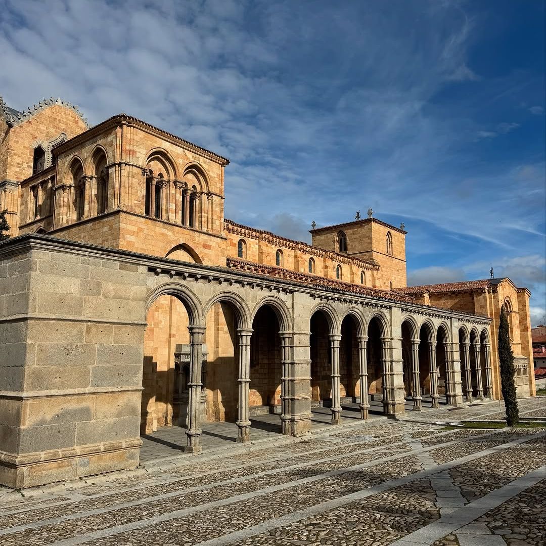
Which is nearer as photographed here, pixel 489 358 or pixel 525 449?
pixel 525 449

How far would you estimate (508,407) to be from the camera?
22000 millimetres

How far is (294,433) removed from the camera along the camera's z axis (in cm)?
1942

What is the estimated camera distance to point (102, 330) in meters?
13.5

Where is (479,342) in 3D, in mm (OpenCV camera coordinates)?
(15092, 5092, 36625)

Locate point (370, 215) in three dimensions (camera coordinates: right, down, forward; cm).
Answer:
(964, -568, 4950)

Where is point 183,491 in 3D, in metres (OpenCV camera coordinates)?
(-2.03, 4.97, 11.37)

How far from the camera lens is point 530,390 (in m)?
43.3

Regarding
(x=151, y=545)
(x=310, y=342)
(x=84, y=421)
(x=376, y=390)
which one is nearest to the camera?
(x=151, y=545)

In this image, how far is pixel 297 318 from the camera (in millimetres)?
20438

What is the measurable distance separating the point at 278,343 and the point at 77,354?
15.4 metres

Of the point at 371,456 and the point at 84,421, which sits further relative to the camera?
the point at 371,456

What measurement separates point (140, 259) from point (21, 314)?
3.59 metres

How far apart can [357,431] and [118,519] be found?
13783 mm

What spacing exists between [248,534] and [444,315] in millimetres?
26873

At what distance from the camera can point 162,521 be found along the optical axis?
9.09 metres

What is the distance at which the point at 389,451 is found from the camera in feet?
53.3

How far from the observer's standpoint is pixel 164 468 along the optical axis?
13.9 metres

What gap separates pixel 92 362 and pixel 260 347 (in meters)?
14.2

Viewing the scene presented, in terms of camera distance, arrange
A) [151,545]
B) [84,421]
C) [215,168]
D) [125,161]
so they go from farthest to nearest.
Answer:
[215,168] → [125,161] → [84,421] → [151,545]

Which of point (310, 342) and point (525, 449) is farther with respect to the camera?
point (310, 342)

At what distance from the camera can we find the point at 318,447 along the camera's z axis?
17.5 meters

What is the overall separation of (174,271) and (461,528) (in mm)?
10709
